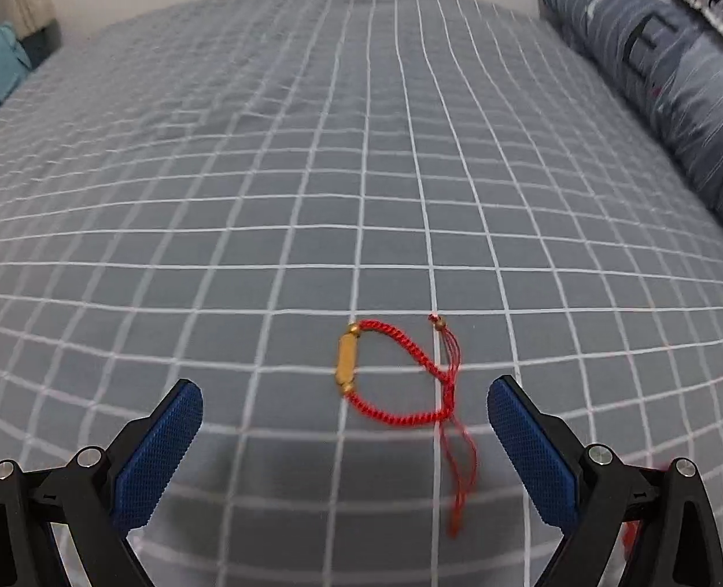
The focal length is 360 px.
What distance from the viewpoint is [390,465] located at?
0.160 m

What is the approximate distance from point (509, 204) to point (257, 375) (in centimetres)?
24.8

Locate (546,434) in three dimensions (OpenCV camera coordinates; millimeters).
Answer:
(47, 36, 77)

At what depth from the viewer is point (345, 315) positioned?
0.212m

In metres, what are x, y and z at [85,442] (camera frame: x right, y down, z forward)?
(-0.160, 0.089, 0.147)

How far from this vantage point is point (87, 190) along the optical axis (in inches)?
11.19

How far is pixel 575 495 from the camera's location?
0.192 feet

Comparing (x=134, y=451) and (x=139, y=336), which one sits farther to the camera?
(x=139, y=336)

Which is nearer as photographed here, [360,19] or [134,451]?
[134,451]

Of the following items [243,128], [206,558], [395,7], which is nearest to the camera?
[206,558]

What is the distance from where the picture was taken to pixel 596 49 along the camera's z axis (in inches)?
19.47

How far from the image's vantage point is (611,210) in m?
0.298

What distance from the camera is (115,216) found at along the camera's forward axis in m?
0.260

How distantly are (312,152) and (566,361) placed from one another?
27.9 centimetres

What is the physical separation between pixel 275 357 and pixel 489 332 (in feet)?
0.419

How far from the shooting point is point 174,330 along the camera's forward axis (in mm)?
199

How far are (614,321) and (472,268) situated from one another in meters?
0.120

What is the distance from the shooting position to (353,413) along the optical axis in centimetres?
17.5

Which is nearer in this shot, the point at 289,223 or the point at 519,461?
the point at 519,461

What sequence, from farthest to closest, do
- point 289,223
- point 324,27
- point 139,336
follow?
point 324,27
point 289,223
point 139,336

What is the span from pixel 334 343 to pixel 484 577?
0.505 feet

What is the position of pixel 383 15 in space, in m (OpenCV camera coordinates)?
(0.053, -0.565, 0.561)

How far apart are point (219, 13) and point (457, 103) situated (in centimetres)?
60.9
